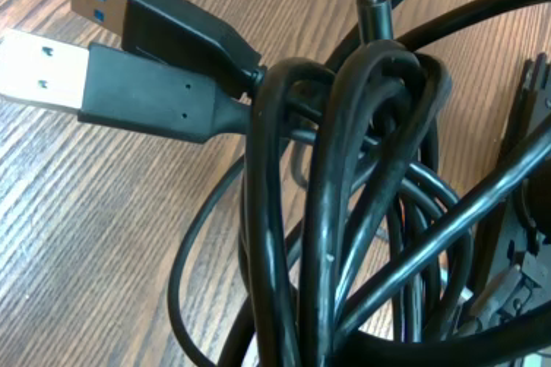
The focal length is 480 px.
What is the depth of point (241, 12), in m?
0.30
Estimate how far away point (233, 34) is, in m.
0.10
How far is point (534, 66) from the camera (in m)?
0.44
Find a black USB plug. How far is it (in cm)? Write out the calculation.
Location: (127, 92)
Edges: (116, 126), (130, 55)
Span in pixels = √((130 - 116)² + (126 - 55)²) = 72 px
Physical span ≈ 1.3 cm
Depth = focal length × physical span / span in pixels = 480 × 1.3 / 72 = 8.7 cm
